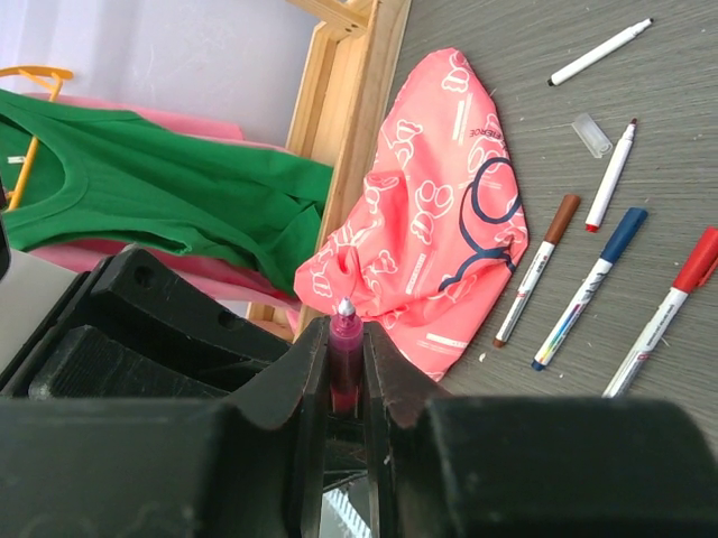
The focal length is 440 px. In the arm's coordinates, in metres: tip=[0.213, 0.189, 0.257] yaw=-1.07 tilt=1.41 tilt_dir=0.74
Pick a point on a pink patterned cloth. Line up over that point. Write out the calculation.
Pink patterned cloth: at (438, 232)
Where the gripper would land: (673, 389)
Gap right in the picture ~ -0.149 m
Gap up in the picture ~ 0.168 m
Picture right, in the arm's axes = (cos(yaw), sin(yaw)) = (cos(-1.07), sin(-1.07)) = (0.480, -0.877)
Picture up, in the arm's axes = (-sin(yaw), cos(yaw)) = (0.877, 0.480)
Move = gap right * picture right + gap up * picture up = -0.149 * (0.480, -0.877) + 0.168 * (0.877, 0.480) = (0.076, 0.211) m
Target = tip + move = (0.213, 0.189) + (0.076, 0.211) = (0.289, 0.400) m
Length of the move = sqrt(0.076**2 + 0.211**2) = 0.224 m
Lined up before moving (within 0.02 m)? 0.224 >= 0.02, so no
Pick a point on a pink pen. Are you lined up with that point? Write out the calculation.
Pink pen: at (344, 324)
Where the gripper would land: (673, 389)
Gap right in the picture ~ 0.025 m (as if seen from straight overhead; perspective puts the point's pixel left of the landing spot)
Gap up in the picture ~ -0.009 m (as if seen from straight overhead; perspective puts the point's pixel above the landing spot)
Picture right, in the arm's axes = (cos(yaw), sin(yaw)) = (cos(-1.07), sin(-1.07)) = (0.480, -0.877)
Picture up, in the arm's axes = (-sin(yaw), cos(yaw)) = (0.877, 0.480)
Move = gap right * picture right + gap up * picture up = 0.025 * (0.480, -0.877) + (-0.009) * (0.877, 0.480) = (0.004, -0.026) m
Target = tip + move = (0.213, 0.189) + (0.004, -0.026) = (0.217, 0.163) m
Length of the move = sqrt(0.004**2 + (-0.026)**2) = 0.026 m
Lined up (within 0.02 m)? 0.026 >= 0.02, so no
